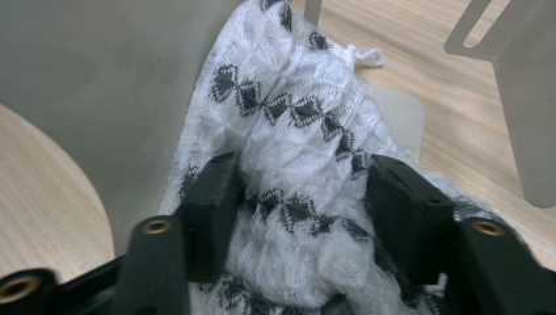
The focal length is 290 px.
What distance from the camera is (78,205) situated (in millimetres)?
109

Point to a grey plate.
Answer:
[99,72]

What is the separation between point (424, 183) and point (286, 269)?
0.146 feet

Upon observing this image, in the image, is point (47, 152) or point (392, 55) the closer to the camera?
point (47, 152)

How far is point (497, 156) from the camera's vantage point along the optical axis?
0.13m

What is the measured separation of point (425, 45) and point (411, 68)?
0.03 metres

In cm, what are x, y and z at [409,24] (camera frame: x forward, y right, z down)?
(17.8, 8.3, -8.4)

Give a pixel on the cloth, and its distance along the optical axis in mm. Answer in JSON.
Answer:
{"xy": [302, 131], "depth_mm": 94}

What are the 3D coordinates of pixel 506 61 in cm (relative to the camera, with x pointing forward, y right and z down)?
(16.3, 13.2, -5.6)

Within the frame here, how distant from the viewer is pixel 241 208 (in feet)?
0.29

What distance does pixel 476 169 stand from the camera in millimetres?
125

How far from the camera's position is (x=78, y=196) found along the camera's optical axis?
0.11 m

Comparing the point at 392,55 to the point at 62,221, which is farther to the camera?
the point at 392,55

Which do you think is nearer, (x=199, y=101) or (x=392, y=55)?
(x=199, y=101)

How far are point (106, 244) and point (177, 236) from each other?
5.9cm

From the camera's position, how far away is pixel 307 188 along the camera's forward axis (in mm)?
87

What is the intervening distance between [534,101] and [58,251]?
225 mm

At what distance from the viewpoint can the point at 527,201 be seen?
0.12 metres

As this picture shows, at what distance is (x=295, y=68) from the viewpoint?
0.10 metres
